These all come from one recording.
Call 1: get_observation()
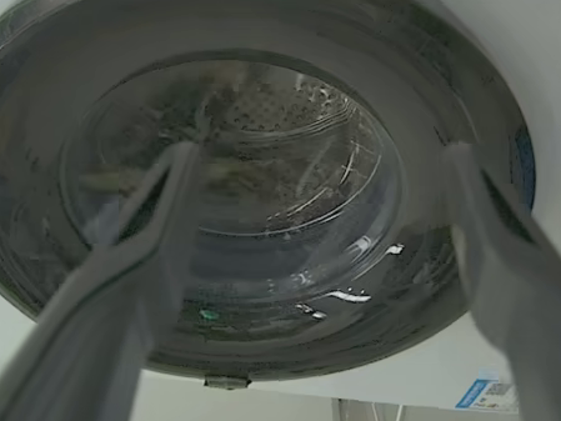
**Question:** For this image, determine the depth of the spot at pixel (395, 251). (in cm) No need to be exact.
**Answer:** About 58 centimeters

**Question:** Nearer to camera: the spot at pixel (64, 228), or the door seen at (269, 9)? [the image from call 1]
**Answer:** The door seen at (269, 9)

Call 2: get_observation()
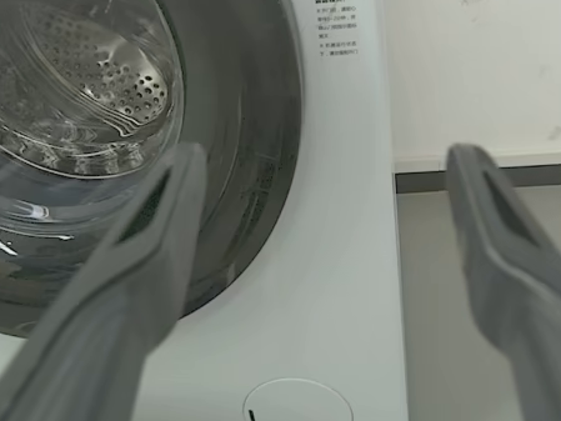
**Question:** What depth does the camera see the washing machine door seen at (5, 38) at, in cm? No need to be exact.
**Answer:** About 54 centimeters

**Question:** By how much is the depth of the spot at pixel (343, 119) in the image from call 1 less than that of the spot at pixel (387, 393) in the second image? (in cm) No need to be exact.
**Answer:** 9 centimeters

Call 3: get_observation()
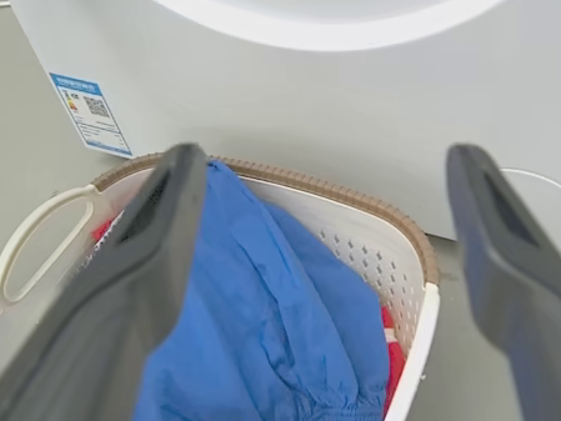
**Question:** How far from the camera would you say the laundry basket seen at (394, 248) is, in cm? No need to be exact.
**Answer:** About 48 centimeters

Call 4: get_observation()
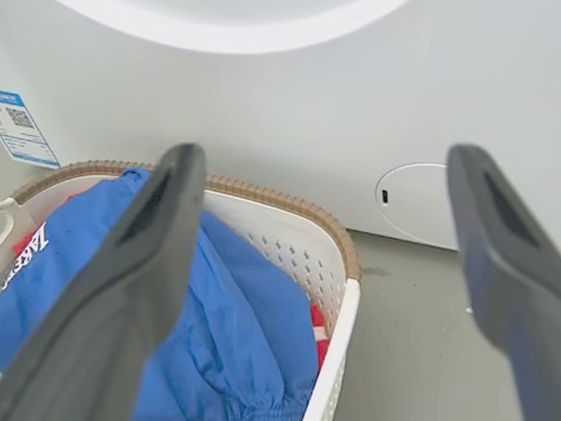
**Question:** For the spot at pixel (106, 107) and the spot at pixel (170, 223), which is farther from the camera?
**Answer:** The spot at pixel (106, 107)

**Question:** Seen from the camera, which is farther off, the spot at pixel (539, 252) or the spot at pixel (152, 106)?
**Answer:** The spot at pixel (152, 106)

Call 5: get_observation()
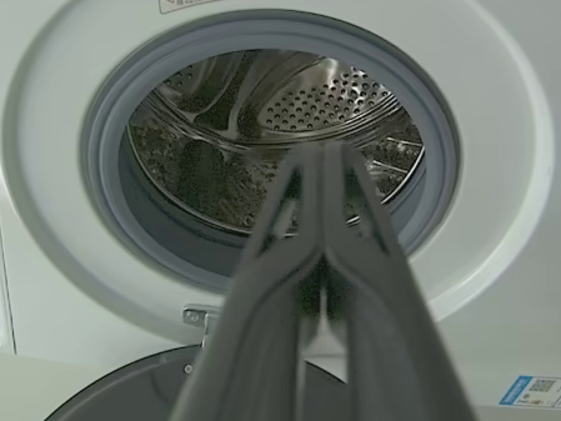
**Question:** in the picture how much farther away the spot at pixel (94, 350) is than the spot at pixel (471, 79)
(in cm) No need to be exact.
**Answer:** About 23 centimeters

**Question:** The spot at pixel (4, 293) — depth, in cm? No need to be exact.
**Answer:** About 66 centimeters

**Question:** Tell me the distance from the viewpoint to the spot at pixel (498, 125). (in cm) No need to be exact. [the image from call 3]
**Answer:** About 45 centimeters

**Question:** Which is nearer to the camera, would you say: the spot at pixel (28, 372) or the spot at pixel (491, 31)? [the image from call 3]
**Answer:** The spot at pixel (28, 372)

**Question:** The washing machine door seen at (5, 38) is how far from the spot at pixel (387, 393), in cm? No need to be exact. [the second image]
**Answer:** About 49 centimeters

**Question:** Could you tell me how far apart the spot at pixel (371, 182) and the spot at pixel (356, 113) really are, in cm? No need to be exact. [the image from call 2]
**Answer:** About 6 centimeters

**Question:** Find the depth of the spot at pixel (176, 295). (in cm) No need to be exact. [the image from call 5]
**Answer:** About 69 centimeters

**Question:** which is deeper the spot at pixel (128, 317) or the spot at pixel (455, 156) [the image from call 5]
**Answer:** The spot at pixel (128, 317)

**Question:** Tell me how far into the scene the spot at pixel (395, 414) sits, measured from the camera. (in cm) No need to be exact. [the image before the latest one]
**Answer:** About 52 centimeters

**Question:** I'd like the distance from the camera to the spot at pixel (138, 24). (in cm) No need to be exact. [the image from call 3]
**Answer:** About 54 centimeters

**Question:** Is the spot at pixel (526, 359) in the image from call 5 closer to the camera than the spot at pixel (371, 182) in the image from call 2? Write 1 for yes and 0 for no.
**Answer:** 0

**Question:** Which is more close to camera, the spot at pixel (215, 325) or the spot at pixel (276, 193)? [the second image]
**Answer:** The spot at pixel (276, 193)

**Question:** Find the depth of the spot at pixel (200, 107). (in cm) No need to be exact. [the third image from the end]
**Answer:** About 59 centimeters

